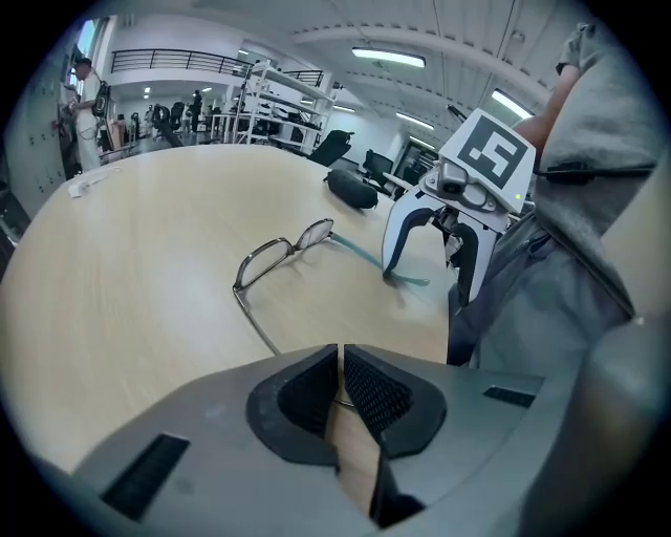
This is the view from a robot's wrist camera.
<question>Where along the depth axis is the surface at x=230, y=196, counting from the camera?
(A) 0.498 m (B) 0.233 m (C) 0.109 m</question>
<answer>(B) 0.233 m</answer>
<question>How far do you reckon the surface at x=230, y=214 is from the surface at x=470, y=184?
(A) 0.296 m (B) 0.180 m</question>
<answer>(A) 0.296 m</answer>
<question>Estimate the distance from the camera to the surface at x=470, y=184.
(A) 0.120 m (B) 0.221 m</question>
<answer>(A) 0.120 m</answer>
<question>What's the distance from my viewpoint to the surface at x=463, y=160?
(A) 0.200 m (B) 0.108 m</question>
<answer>(B) 0.108 m</answer>
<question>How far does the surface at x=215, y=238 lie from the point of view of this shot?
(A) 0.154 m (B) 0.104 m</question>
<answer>(A) 0.154 m</answer>
